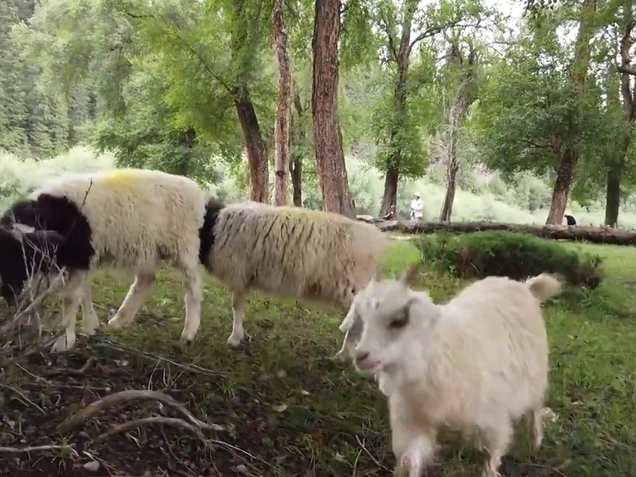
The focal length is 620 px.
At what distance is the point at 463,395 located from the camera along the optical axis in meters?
2.56

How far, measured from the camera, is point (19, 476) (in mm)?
2214

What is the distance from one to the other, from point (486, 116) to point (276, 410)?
17.4 meters

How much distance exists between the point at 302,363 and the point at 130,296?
144 cm

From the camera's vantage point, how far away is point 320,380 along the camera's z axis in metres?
3.84

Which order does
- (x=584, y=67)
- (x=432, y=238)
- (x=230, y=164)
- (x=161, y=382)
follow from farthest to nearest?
(x=230, y=164) > (x=584, y=67) > (x=432, y=238) > (x=161, y=382)

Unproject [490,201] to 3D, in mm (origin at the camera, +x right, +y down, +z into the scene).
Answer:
(5299, -1132, 19525)

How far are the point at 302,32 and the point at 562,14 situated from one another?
5.00 meters

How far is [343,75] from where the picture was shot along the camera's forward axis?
15785 mm

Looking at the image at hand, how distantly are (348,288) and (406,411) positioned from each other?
1.98m

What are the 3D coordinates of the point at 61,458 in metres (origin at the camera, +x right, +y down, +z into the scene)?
(-0.98, 0.84, 2.34)

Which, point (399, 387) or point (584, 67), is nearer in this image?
point (399, 387)

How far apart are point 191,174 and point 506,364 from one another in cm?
1204

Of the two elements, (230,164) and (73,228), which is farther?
(230,164)

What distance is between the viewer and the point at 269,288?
4.61m

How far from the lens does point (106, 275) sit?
532cm

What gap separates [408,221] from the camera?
52.7ft

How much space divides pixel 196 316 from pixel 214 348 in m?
0.36

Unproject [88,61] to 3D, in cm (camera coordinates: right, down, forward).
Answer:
(-541, -416, 1437)

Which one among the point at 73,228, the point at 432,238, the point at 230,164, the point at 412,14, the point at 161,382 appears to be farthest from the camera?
the point at 412,14

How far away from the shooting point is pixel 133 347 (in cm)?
364

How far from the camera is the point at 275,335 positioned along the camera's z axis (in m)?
4.84

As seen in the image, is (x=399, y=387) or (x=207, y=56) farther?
(x=207, y=56)
